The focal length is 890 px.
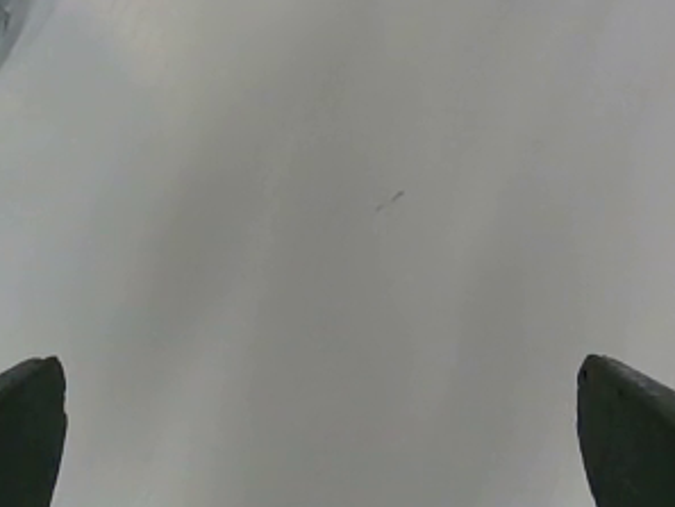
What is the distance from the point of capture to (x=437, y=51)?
284 mm

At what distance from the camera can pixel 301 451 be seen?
261 millimetres

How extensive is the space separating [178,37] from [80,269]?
0.083 meters

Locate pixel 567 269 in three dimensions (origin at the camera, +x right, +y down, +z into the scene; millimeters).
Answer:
(68, 5, 264)

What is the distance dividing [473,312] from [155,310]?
9.8 centimetres

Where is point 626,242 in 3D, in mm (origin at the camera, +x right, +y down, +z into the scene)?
(85, -3, 264)

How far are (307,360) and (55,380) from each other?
12.6 centimetres

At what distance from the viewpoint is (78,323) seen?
0.911 ft

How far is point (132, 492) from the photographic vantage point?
0.264 metres

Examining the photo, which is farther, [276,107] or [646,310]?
[276,107]

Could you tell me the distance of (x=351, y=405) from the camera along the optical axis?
262 mm

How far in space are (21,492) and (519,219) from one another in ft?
0.589

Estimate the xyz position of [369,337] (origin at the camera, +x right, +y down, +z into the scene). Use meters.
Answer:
(0.009, 0.025, 0.266)

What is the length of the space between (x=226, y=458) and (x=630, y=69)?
171 mm

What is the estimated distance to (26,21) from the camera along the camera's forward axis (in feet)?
0.999

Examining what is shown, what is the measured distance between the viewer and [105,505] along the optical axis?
0.868 ft

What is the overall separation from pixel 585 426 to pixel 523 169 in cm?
13.8

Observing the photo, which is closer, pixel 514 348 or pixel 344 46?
pixel 514 348

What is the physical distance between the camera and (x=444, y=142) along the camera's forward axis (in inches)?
10.90

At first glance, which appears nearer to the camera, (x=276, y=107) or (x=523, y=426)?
(x=523, y=426)

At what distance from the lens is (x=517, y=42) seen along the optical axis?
0.281 metres
